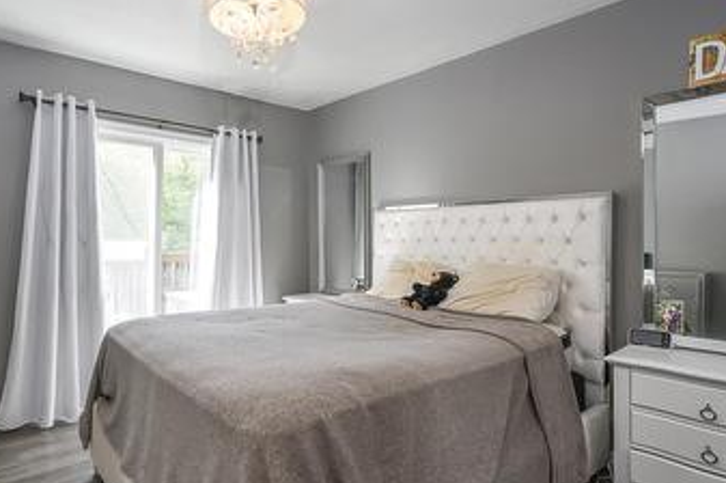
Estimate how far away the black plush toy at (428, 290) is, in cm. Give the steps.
Endpoints: (402, 301), (459, 276)
Real size: about 38.4 cm
Apparent size = sqrt((459 - 402)^2 + (301 - 276)^2) = 62 px
Focal length: about 450 px
Distance = focal length * real size / apparent size = 450 * 38.4 / 62 = 278.7 cm
